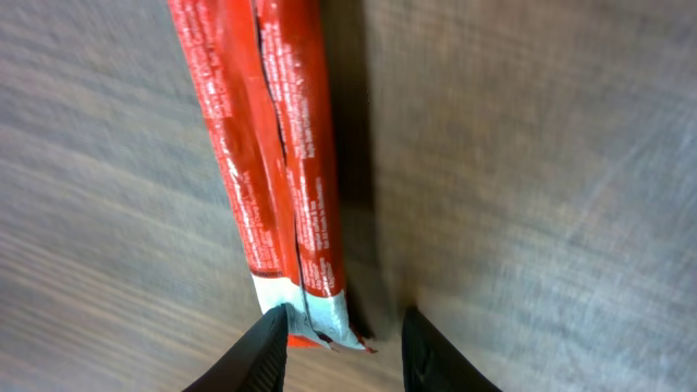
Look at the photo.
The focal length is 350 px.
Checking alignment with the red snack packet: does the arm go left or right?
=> left
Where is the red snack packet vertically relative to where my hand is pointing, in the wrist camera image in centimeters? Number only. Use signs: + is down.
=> -7.0
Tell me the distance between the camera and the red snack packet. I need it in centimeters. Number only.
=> 6.4
